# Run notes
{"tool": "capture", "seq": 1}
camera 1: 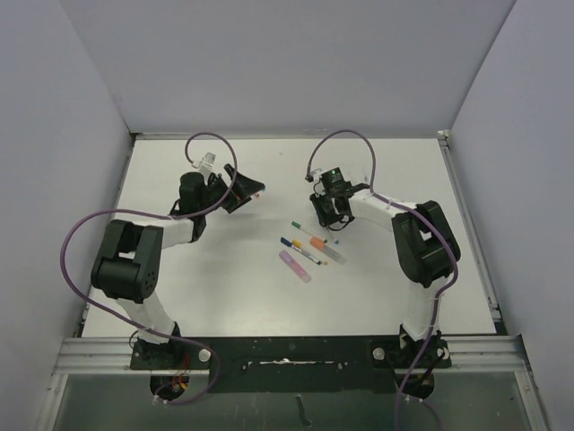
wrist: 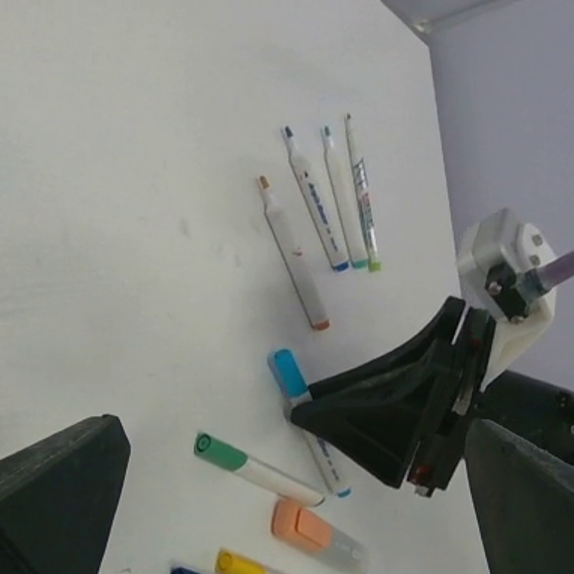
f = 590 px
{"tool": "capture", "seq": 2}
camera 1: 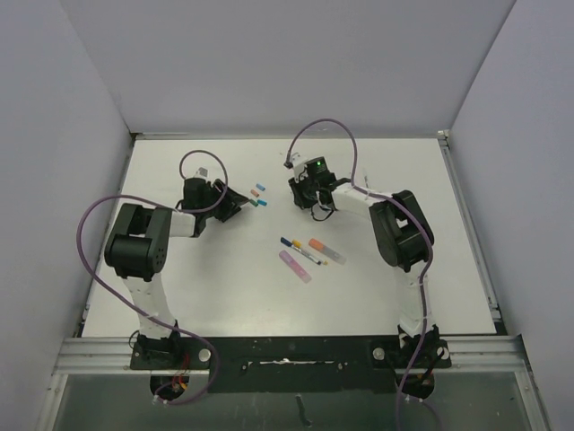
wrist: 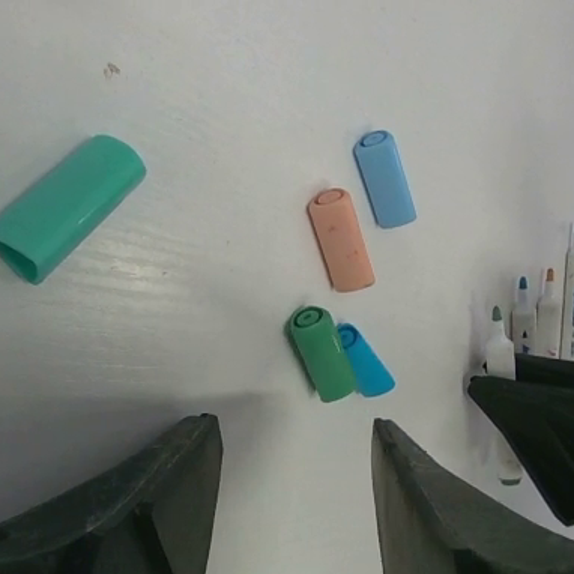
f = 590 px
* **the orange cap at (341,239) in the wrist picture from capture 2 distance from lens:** 17.3 centimeters
